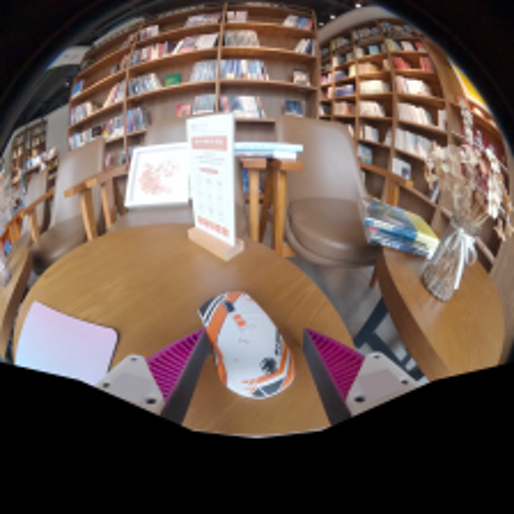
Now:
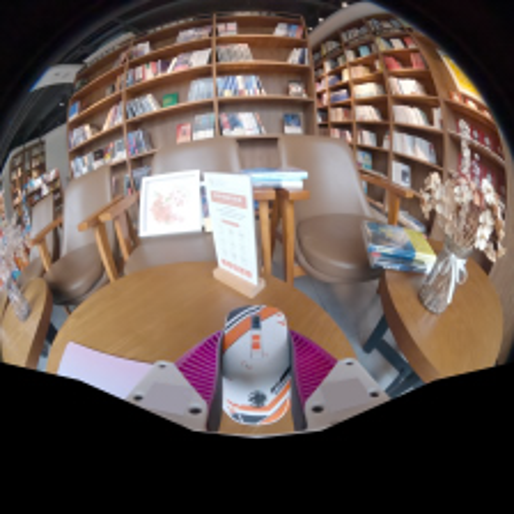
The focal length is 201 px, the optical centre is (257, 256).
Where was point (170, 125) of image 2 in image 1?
[171, 104]
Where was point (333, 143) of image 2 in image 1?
[333, 128]
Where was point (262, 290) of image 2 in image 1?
[240, 253]
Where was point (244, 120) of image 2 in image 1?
[245, 103]
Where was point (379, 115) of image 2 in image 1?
[383, 112]
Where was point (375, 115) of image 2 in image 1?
[379, 111]
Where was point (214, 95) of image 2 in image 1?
[217, 77]
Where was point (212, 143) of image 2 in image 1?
hidden
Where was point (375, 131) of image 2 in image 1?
[377, 127]
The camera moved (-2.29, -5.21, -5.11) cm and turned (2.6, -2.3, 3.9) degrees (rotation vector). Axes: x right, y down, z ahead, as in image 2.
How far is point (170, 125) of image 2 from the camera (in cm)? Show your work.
In image 1: (171, 104)
Lens distortion: too large to triangulate
Estimated depth ≈ 150.2 cm
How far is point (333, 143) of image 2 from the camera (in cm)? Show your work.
In image 1: (333, 128)
Lens distortion: too large to triangulate
Estimated depth ≈ 88.2 cm
